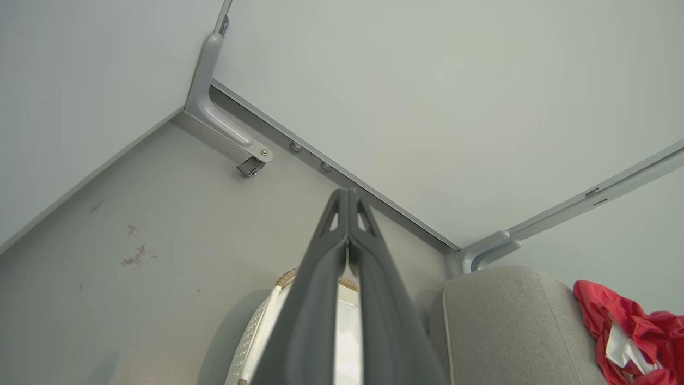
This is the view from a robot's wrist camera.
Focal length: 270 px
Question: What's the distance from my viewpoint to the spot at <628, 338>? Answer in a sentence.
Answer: The estimated depth of the spot at <628, 338> from the camera is 41.6 centimetres.

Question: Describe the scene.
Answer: A gray gripper points down toward a gray floor with a few reddish-brown marks, beside pale panels held by gray metal supports. A white object with a tan rim is partly hidden behind the gripper. At the lower right is a gray fabric-covered piece that looks like a seat or cushion, with crumpled red and white material beside it.

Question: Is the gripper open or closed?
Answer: Closed, or nearly so.

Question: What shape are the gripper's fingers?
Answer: They are long and taper to a narrow tip, with slots cut through them.

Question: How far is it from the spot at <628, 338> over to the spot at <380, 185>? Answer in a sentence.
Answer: The real-world distance between the spot at <628, 338> and the spot at <380, 185> is approximately 58.3 centimetres.

